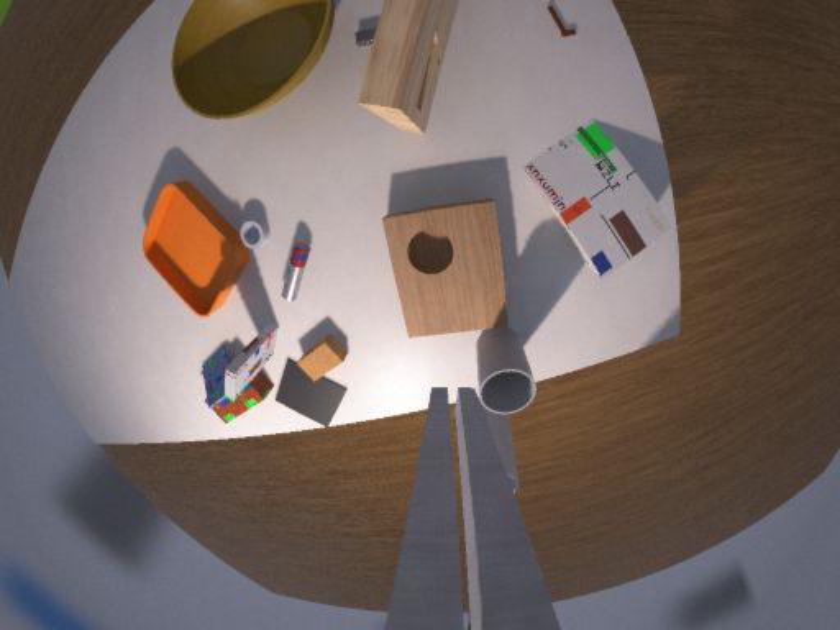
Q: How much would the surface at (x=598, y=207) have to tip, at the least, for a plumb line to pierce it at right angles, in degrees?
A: ~21 degrees.
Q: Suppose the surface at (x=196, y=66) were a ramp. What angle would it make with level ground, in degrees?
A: ~62 degrees.
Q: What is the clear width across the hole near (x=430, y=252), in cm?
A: ~4 centimetres.
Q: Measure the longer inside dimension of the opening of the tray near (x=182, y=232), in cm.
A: ~15 centimetres.
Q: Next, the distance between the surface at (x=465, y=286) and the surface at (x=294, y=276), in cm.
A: ~18 centimetres.
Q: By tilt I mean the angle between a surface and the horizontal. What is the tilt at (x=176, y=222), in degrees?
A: ~0 degrees.
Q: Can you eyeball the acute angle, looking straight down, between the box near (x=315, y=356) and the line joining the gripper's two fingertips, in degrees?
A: ~39 degrees.
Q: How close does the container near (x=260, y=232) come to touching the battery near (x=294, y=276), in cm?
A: ~4 centimetres.
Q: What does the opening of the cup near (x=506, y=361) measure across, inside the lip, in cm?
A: ~5 centimetres.
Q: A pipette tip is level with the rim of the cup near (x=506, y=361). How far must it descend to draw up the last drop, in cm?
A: ~8 centimetres.
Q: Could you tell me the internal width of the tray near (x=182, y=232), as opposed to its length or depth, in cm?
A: ~12 centimetres.
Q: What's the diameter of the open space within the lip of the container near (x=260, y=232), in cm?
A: ~2 centimetres.
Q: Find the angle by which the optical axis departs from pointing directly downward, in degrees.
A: ~27 degrees.
